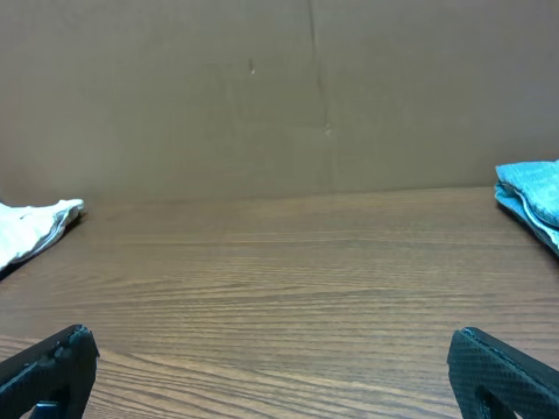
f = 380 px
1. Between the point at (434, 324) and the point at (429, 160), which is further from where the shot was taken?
the point at (429, 160)
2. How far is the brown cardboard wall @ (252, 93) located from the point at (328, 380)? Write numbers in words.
forty-four centimetres
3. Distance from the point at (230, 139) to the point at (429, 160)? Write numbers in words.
thirty-two centimetres
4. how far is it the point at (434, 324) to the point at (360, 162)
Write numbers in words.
thirty-two centimetres
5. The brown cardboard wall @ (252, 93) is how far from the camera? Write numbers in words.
fifty-nine centimetres
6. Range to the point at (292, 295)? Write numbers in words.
forty-two centimetres
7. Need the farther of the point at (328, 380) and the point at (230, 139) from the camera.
the point at (230, 139)
